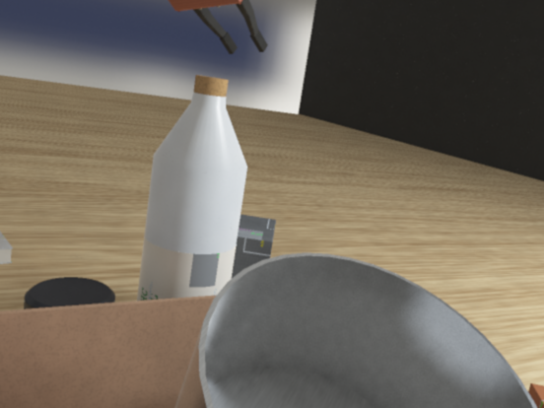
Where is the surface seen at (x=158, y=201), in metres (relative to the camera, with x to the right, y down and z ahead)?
(-0.102, -0.002, 0.497)

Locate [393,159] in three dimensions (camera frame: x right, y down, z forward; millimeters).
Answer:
(644, -236, 2854)

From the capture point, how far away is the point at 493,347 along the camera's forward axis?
348mm

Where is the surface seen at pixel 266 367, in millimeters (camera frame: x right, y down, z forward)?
(-4, 124, 422)

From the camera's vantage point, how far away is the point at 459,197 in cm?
197.5

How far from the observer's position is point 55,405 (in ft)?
1.49

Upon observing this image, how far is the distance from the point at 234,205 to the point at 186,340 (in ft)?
0.42

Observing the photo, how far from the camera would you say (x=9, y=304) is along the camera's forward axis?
68.9 centimetres

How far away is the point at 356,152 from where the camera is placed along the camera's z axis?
2896mm

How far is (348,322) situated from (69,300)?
238 mm

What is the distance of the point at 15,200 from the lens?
111.4 centimetres

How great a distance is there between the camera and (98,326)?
1.486ft

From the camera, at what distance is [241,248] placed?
58.5 cm

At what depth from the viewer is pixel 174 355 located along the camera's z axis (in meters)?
0.49

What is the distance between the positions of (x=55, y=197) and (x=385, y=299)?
95.8cm
